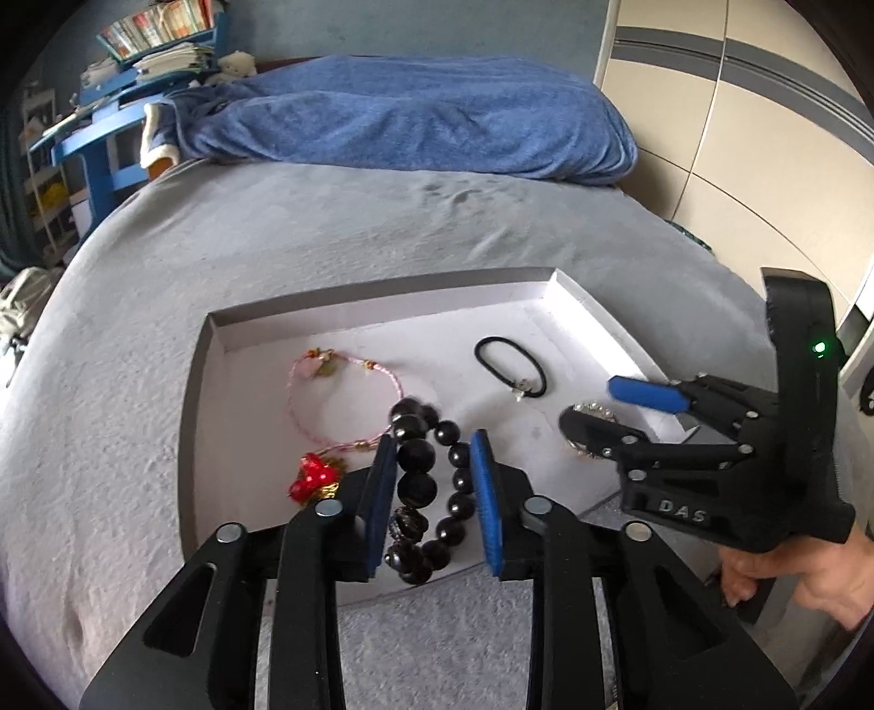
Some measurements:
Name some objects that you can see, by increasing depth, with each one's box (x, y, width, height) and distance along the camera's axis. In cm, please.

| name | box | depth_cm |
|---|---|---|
| pink braided bracelet | [287, 348, 117, 109] | 17.7 |
| blue blanket | [143, 56, 494, 129] | 71.7 |

